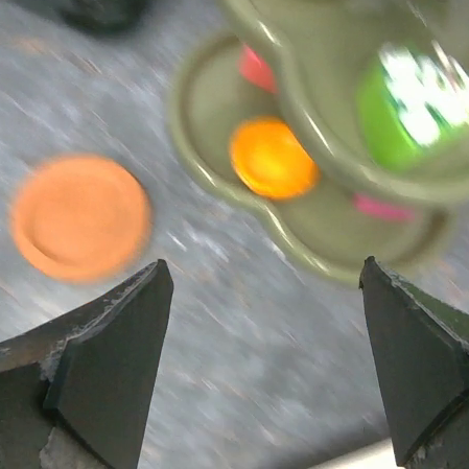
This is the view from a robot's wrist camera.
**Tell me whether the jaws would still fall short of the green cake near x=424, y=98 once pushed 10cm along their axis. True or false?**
false

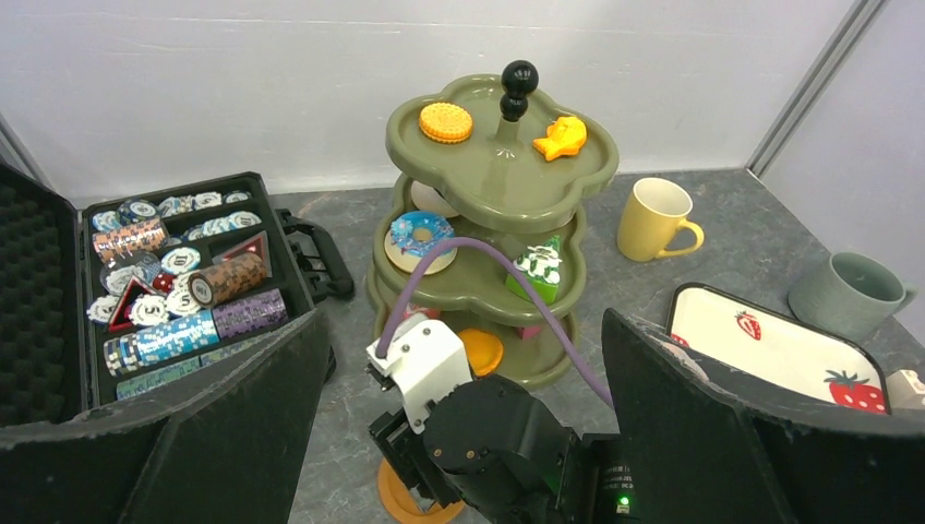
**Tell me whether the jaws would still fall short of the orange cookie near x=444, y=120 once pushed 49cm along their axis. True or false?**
false

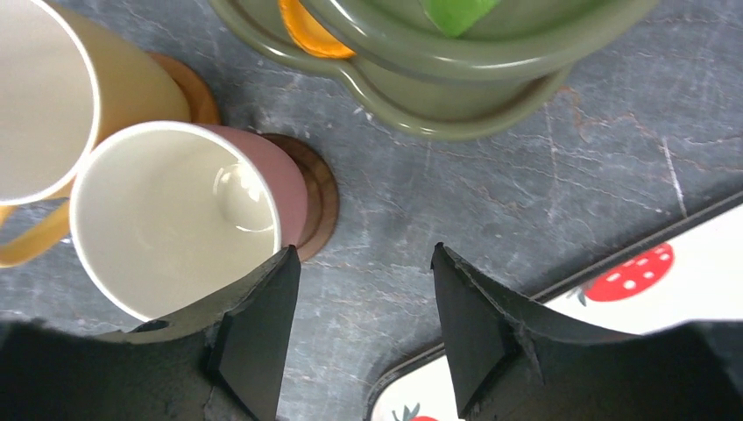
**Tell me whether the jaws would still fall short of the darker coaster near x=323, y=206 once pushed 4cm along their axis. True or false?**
true

